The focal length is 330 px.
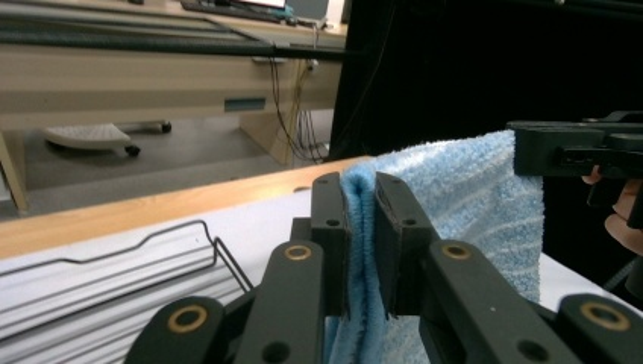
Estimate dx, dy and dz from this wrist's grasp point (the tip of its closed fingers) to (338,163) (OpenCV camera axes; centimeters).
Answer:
(2.8, -5.0, 61.8)

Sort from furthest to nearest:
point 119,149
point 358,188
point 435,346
point 119,149 > point 358,188 > point 435,346

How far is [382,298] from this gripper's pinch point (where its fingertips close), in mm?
35

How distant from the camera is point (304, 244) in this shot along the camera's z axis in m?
0.074

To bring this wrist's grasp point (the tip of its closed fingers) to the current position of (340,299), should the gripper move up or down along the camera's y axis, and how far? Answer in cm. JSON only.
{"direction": "down", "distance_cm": 2.1}

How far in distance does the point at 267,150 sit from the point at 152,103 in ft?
2.502

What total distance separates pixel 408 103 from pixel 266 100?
2.292 feet

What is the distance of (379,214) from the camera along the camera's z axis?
0.091 m

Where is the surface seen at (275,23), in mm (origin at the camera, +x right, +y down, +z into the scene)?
(-221, -750, 1549)

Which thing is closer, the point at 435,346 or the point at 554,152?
the point at 435,346

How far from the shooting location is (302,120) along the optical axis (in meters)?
1.830

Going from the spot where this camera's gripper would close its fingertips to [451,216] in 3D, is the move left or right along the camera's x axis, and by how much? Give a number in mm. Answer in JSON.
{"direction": "right", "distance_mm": 47}

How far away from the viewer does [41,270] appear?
0.344m

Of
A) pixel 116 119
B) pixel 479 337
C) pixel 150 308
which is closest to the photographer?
pixel 479 337

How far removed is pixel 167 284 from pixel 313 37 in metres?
1.466

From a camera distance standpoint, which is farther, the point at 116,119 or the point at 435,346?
the point at 116,119

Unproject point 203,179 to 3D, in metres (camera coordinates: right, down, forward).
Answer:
(-0.584, -0.013, 1.627)

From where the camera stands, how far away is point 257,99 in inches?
62.97

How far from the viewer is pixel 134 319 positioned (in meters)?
0.316

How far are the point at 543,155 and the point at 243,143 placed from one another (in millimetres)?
1990

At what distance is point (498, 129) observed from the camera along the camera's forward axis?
4.111ft

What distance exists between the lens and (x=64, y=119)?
1178 millimetres

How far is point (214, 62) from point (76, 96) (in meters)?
0.518

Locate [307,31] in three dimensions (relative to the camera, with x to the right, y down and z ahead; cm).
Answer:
(-7.0, -71.5, 155.1)

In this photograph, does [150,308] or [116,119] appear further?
[116,119]

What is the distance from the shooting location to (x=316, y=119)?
1.879 metres

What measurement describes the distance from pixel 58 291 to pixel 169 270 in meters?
0.101
